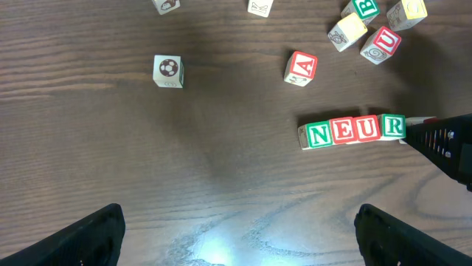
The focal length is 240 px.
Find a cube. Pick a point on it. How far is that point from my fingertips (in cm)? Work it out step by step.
Where the fingertips would meet: at (235, 218), depth: about 9.5 cm
Cube: at (349, 29), depth: about 29.8 cm
Ahead = object depth - fingertip depth = 29.8 - 9.5 = 20.3 cm
Right of the fingertips: about 14.2 cm
Down from the fingertips: about -16.4 cm
Distance = sqrt(ahead^2 + right^2 + down^2) = sqrt(20.3^2 + 14.2^2 + (-16.4)^2) = 29.7 cm
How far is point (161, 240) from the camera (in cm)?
28.1
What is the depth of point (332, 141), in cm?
28.0
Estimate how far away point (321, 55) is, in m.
0.324
